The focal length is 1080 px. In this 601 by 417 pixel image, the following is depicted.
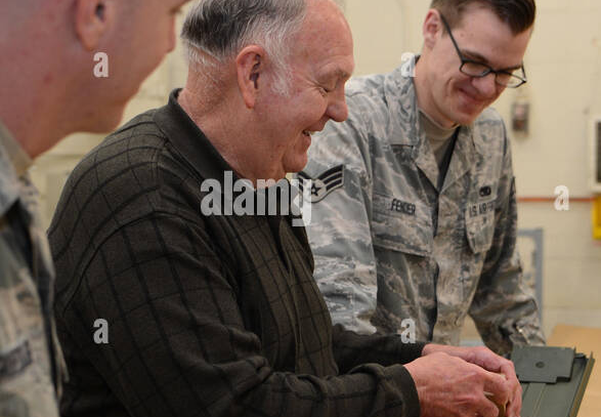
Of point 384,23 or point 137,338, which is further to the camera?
point 384,23

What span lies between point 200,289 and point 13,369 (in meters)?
0.57

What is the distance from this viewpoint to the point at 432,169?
2221 millimetres

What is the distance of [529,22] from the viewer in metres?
2.23

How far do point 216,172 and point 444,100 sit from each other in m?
0.86

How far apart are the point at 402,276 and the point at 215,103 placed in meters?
0.77

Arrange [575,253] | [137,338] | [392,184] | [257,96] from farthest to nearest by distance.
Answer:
[575,253]
[392,184]
[257,96]
[137,338]

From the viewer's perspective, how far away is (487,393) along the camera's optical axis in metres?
1.46

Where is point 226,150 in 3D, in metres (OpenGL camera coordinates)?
(-0.10, 0.08, -1.49)

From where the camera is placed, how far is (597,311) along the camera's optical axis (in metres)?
4.22

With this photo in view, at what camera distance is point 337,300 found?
184cm

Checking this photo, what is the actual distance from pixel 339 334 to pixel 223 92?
480 mm

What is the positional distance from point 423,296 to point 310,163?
0.41 metres

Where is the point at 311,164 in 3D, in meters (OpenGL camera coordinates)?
(0.02, 0.08, -2.00)

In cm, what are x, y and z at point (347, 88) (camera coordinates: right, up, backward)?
(10, 24, -221)

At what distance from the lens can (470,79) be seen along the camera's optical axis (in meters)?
2.17

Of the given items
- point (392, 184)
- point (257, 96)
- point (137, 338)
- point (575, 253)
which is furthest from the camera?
point (575, 253)

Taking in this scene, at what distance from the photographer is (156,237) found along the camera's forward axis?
1305 millimetres

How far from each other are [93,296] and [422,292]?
1045 millimetres

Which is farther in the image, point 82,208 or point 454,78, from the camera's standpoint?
point 454,78

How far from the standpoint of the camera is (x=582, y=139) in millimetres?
4229

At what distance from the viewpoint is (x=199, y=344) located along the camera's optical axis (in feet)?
4.13

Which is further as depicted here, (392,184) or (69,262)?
(392,184)
